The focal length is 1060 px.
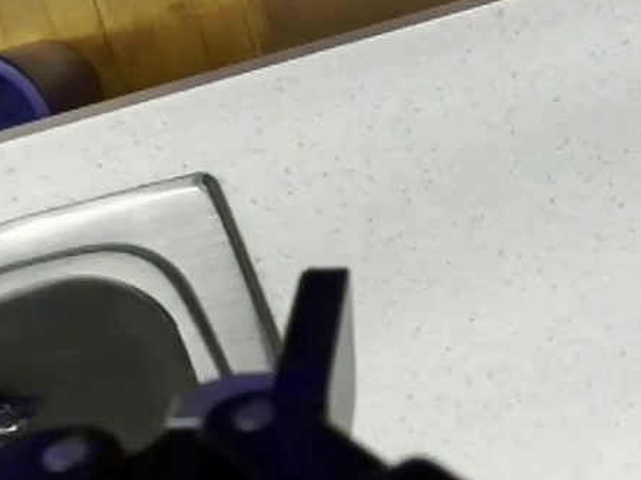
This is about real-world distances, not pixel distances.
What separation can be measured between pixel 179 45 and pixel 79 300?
2.467 feet

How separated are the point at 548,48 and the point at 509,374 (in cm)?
19.2

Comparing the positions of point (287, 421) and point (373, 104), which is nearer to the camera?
point (287, 421)

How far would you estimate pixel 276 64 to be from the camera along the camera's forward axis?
548 millimetres

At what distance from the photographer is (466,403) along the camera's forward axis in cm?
62.0

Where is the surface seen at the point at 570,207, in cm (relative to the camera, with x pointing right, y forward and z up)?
(14.0, 58.3, 1.8)

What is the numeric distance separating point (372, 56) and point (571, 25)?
107 millimetres

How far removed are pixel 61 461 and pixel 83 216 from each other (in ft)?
1.517

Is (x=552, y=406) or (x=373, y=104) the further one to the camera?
(x=552, y=406)

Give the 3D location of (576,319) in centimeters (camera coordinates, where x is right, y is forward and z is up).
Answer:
(14.9, 60.7, -4.6)

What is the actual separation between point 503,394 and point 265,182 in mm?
190

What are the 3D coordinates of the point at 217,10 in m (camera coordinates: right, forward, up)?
(-0.131, 1.390, 0.299)

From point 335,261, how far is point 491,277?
0.089m

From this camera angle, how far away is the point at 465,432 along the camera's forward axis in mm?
627

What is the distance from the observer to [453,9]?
1.799 ft

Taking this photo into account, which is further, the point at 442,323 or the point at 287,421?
the point at 442,323

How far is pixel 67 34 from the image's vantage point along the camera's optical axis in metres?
1.389

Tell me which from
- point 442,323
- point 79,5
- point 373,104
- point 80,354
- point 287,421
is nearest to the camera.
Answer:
point 287,421

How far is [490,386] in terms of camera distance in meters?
0.618

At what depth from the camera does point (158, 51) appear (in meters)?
1.403

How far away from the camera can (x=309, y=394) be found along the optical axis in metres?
0.120

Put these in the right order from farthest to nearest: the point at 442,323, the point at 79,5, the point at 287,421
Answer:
the point at 79,5
the point at 442,323
the point at 287,421

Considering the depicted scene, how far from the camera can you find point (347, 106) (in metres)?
0.555
